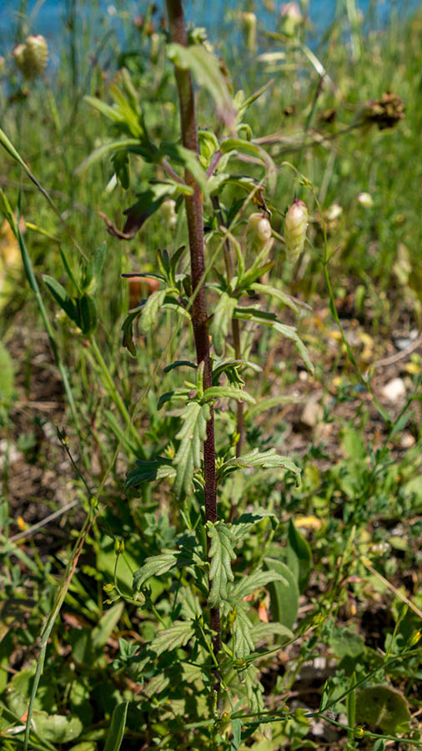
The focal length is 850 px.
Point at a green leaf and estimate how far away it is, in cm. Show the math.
Position in the image: (190, 445)
Endpoints: (178, 495), (198, 403)
Size in pixels = √((198 − 178)² + (495 − 403)²) = 94 px
Physical size ≈ 2.0 cm
Distance = focal length × physical size / size in pixels = 850 × 2.0 / 94 = 18.1 cm
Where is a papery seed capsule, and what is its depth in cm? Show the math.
Position in the image: (295, 229)
Endpoints: (292, 263), (298, 199)
Size in pixels = √((298 − 292)² + (263 − 199)²) = 64 px
Physical size ≈ 1.6 cm
Distance = focal length × physical size / size in pixels = 850 × 1.6 / 64 = 21.2 cm
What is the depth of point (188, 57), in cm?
15.4
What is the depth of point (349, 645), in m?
0.26
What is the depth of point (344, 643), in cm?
26.1
